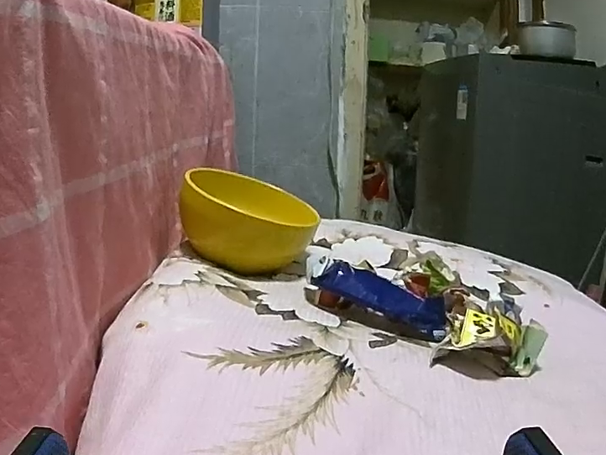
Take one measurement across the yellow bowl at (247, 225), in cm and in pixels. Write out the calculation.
Real size ≈ 12.2 cm
Opposite edges: (179, 197), (303, 249)
Size in the image = √((303 − 179)² + (249 − 197)²) = 134 px
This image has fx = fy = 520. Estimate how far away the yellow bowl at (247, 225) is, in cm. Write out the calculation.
Depth = focal length × real size / size in the image = 520 × 12.2 / 134 = 47.3 cm
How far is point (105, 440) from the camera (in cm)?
25.8
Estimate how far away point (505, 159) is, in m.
1.257
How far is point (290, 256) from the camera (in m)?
0.475
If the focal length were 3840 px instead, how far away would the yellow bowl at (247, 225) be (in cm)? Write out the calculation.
Depth = focal length × real size / size in the image = 3840 × 12.2 / 134 = 349.6 cm
